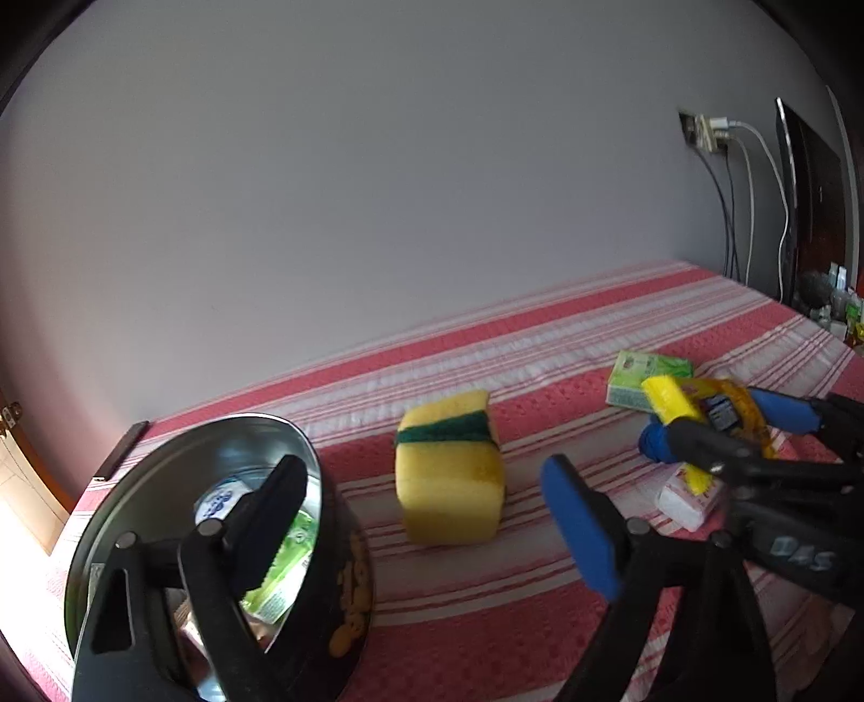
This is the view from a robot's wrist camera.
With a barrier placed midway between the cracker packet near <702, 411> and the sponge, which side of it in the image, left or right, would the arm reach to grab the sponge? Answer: left
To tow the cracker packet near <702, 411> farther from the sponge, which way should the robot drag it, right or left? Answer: right
